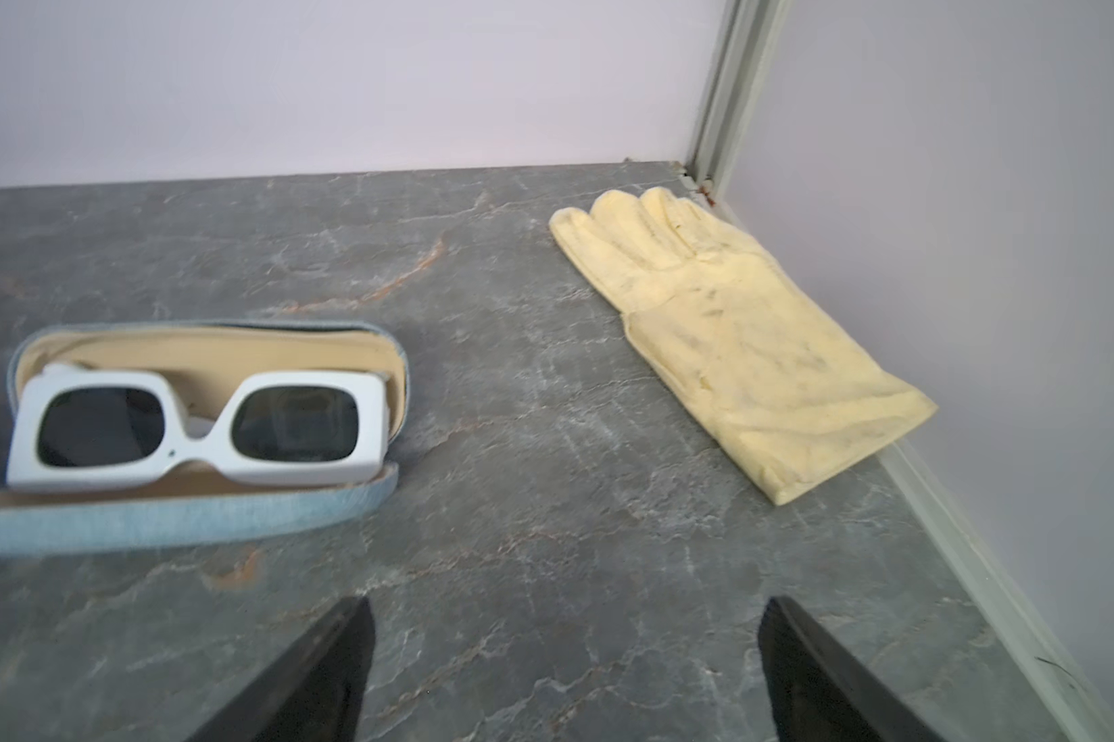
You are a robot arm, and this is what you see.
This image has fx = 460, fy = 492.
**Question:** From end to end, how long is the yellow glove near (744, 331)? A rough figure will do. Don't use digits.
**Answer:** twenty-five centimetres

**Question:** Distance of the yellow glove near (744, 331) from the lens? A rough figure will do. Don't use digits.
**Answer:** twenty-eight centimetres

